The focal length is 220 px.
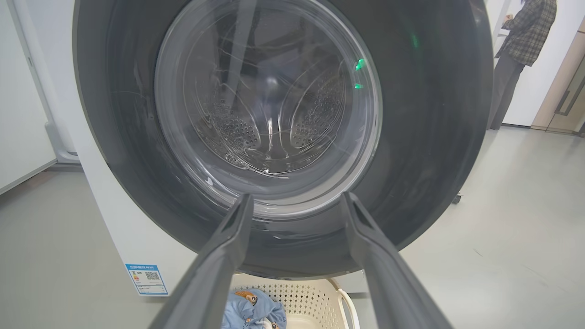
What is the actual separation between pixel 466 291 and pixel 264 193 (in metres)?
0.677

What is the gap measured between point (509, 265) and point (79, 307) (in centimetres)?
126.5

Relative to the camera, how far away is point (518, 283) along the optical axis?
0.671m

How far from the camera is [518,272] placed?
0.711 metres

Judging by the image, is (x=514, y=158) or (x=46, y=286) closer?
(x=46, y=286)

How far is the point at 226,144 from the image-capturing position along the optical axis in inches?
15.59

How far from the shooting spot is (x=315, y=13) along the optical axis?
28.4 centimetres

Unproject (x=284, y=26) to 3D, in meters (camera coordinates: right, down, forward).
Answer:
(-0.009, -0.207, 0.300)

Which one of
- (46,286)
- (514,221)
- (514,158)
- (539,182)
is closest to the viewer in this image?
(46,286)

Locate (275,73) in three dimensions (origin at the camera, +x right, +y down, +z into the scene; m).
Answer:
(-0.024, -0.161, 0.344)

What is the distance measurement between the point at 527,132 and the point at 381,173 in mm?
3676

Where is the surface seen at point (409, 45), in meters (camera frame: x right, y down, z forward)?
(0.144, -0.163, 0.268)

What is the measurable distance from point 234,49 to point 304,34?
0.337ft

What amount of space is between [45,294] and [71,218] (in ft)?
1.048

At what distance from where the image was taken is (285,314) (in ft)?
1.695

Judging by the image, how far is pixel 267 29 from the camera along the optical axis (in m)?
0.304

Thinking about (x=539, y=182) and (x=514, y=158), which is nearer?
(x=539, y=182)

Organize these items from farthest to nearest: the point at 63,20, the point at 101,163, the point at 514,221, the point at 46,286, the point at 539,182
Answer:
1. the point at 539,182
2. the point at 514,221
3. the point at 46,286
4. the point at 101,163
5. the point at 63,20

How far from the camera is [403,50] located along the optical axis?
0.903ft

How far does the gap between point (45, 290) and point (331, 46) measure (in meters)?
0.841

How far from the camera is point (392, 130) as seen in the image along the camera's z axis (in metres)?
0.325

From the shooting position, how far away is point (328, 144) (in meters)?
0.399

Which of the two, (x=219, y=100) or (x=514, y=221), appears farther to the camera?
(x=514, y=221)
